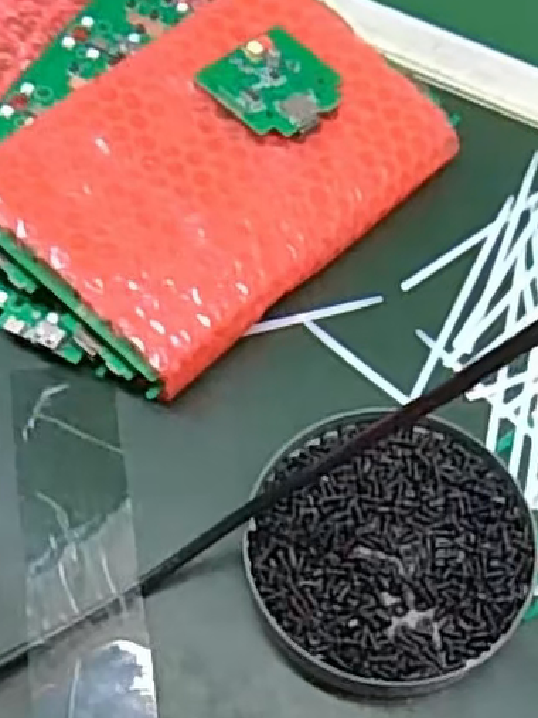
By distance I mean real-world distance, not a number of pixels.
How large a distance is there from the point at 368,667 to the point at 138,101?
0.273m

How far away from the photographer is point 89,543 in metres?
0.382

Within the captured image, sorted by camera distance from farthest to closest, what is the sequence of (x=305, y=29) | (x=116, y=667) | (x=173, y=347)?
1. (x=305, y=29)
2. (x=173, y=347)
3. (x=116, y=667)

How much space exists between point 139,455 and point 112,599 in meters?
0.066

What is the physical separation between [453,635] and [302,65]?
27.6 centimetres

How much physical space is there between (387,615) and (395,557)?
0.023m

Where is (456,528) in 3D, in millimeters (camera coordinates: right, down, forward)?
(75, 68, 370)

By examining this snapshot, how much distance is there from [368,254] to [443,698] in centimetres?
21.1

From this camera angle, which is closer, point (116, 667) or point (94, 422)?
point (116, 667)

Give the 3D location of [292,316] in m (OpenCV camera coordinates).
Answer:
(0.011, -0.018, 0.442)

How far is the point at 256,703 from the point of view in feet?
1.144

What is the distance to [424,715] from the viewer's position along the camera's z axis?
1.138 ft

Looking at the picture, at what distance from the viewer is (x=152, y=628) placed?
0.363 m

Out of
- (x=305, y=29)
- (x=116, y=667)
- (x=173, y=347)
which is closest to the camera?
(x=116, y=667)

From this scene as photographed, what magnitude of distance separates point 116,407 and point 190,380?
0.035 metres

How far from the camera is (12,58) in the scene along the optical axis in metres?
0.524

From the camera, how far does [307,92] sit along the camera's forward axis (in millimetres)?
461

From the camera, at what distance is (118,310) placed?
40.3 centimetres

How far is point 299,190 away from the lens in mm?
444

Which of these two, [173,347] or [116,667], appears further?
[173,347]

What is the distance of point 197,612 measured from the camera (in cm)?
36.8

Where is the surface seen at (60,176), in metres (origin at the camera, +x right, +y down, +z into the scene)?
(-0.089, -0.077, 0.427)
